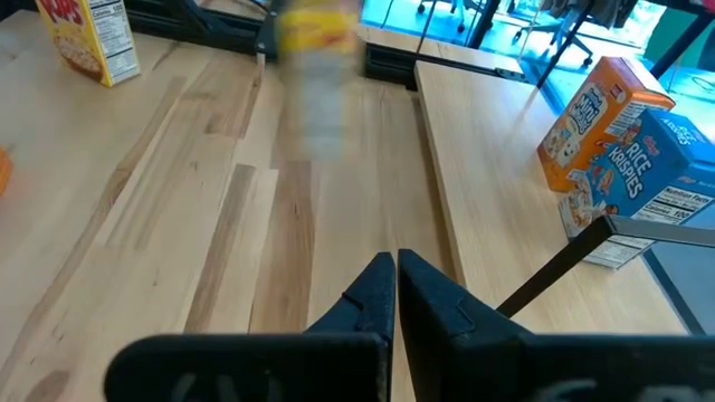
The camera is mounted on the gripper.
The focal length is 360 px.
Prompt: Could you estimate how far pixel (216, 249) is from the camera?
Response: 12.1 in

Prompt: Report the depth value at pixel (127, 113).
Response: 15.3 in

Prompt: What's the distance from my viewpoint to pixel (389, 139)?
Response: 18.2 in

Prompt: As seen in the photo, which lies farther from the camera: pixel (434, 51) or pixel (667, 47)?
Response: pixel (667, 47)

